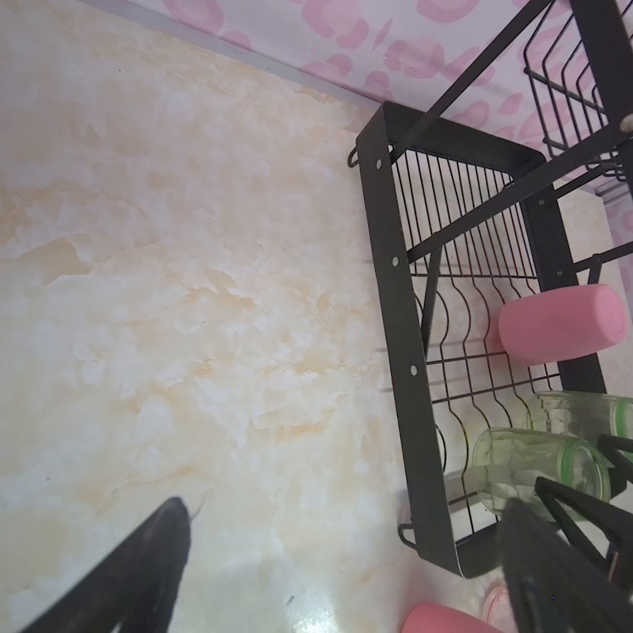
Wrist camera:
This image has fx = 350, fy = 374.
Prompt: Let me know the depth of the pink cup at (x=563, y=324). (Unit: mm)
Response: 366

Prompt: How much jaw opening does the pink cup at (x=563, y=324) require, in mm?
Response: 71

